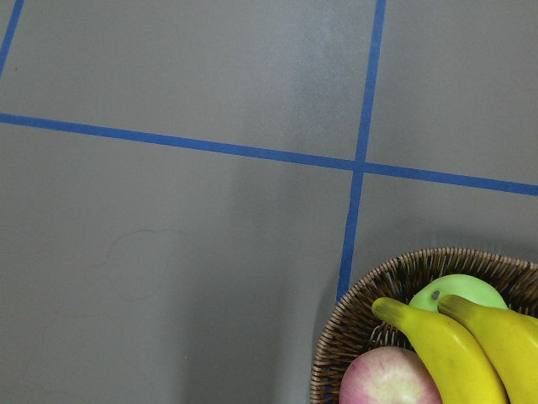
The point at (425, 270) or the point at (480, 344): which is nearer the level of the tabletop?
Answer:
Of the point at (425, 270) and the point at (480, 344), the point at (425, 270) is lower.
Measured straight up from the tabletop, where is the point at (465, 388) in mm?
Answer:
Measured up from the tabletop, the point at (465, 388) is at 109 mm.
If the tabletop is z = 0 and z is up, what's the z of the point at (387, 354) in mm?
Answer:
Measured up from the tabletop, the point at (387, 354) is at 64 mm.
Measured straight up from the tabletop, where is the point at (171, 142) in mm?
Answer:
Measured up from the tabletop, the point at (171, 142) is at 0 mm.
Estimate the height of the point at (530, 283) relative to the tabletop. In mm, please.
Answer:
Relative to the tabletop, the height of the point at (530, 283) is 30 mm.
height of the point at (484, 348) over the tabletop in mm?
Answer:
The point at (484, 348) is 107 mm above the tabletop.
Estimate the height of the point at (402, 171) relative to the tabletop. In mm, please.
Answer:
Relative to the tabletop, the height of the point at (402, 171) is 0 mm.
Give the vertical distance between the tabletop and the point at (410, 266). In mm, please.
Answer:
The point at (410, 266) is 37 mm above the tabletop.
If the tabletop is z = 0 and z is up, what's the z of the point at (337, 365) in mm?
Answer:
Measured up from the tabletop, the point at (337, 365) is at 24 mm.
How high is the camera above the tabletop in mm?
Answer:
The camera is 374 mm above the tabletop.
